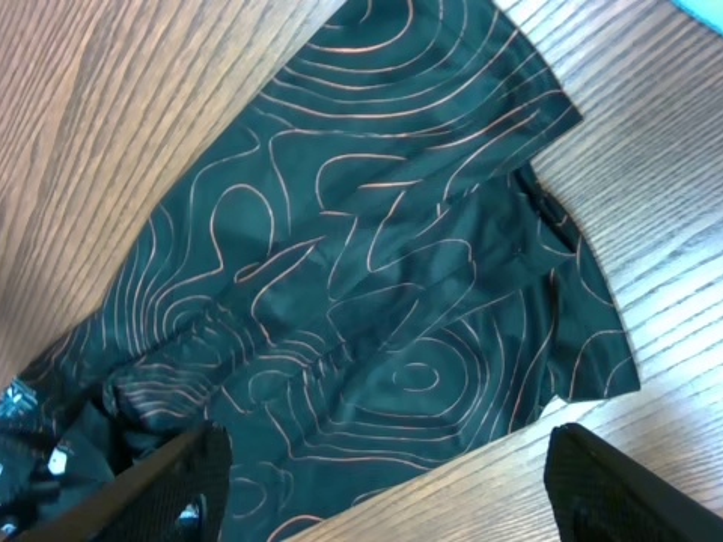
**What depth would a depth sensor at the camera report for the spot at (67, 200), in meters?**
0.347

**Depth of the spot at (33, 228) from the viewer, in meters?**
0.370

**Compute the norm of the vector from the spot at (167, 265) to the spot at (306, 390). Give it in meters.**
0.125

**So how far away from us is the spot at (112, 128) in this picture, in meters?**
0.310

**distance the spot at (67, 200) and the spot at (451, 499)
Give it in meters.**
0.339

